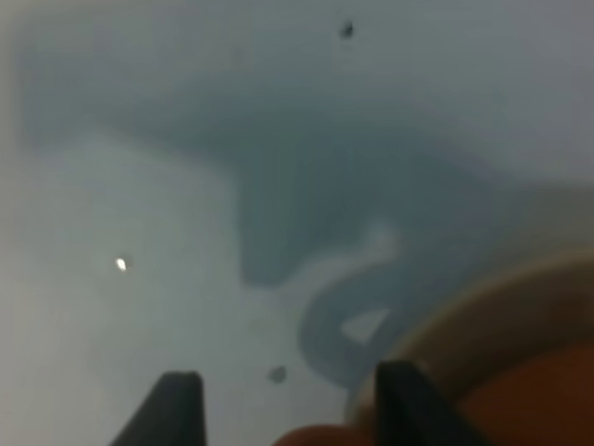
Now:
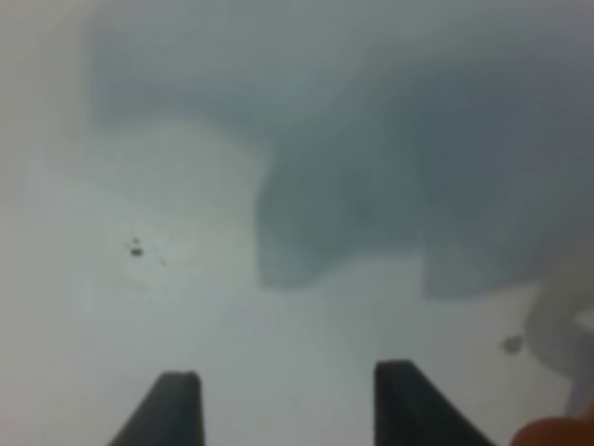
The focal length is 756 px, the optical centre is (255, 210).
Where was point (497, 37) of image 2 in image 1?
[229, 74]
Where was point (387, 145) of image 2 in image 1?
[145, 179]
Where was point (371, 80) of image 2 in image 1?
[121, 119]
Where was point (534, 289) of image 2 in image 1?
[297, 304]
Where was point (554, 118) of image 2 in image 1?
[291, 146]
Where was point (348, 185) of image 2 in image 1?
[114, 220]
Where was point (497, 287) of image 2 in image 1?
[264, 305]
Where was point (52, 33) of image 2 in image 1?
out of view
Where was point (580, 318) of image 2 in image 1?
[341, 327]
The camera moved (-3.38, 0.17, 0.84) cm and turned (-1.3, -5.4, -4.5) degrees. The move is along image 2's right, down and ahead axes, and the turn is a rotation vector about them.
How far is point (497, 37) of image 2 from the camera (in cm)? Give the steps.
Same point in image 1: (229, 74)
Lens distortion: small
Without the rotation = (229, 74) rotated by (1.3, 5.4, 4.5) degrees = (312, 57)
Parallax in x = 312 - 497 = -185 px
Pixels from centre = 312 - 255 = 57 px
Depth = (focal length * move right - pixels from centre * move ahead) / parallax = (756 * (-3.38) - 57 * 0.84) / (-185) = (-2555.28 - 47.88) / (-185) = -2603.16 / (-185) = 14.1 cm
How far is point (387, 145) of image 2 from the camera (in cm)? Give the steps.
Same point in image 1: (145, 179)
Lens distortion: small
Without the rotation = (145, 179) rotated by (1.3, 5.4, 4.5) degrees = (220, 156)
Parallax in x = 220 - 387 = -167 px
Pixels from centre = 220 - 255 = -35 px
Depth = (focal length * move right - pixels from centre * move ahead) / parallax = (756 * (-3.38) - (-35) * 0.84) / (-167) = (-2555.28 - (-29.4)) / (-167) = -2525.88 / (-167) = 15.1 cm
